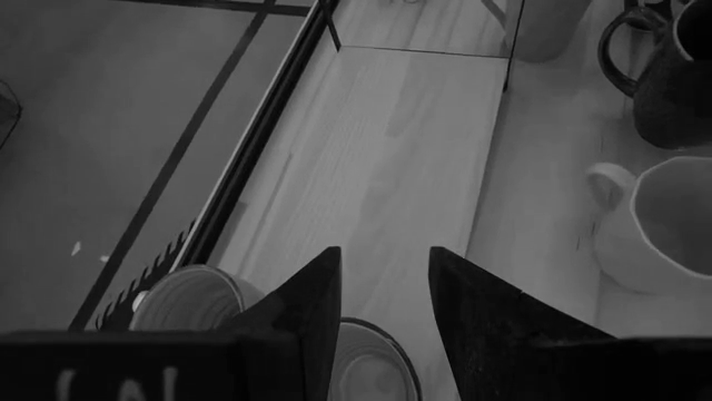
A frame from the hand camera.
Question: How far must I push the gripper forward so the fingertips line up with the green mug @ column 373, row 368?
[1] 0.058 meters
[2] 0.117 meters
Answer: [2] 0.117 meters

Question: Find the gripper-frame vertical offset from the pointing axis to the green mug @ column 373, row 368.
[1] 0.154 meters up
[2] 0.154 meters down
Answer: [2] 0.154 meters down

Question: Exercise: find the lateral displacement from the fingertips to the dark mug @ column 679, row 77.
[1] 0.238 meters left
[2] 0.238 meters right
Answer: [2] 0.238 meters right

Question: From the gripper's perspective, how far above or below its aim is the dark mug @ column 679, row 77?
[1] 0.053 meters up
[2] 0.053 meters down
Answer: [1] 0.053 meters up

